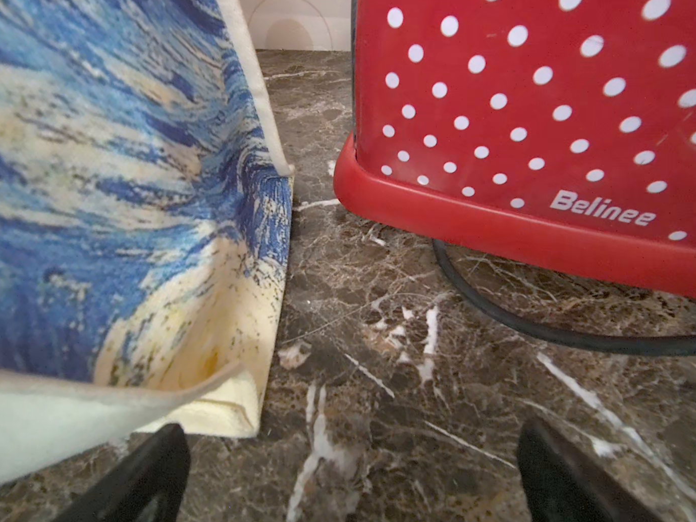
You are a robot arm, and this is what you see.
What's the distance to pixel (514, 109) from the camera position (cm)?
~13.4cm
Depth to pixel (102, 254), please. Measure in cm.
~9.9cm
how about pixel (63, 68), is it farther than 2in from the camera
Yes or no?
yes
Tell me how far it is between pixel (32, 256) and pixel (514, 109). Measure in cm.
~16.4cm
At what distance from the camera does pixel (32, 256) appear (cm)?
~8.5cm
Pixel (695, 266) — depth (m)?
~0.161m
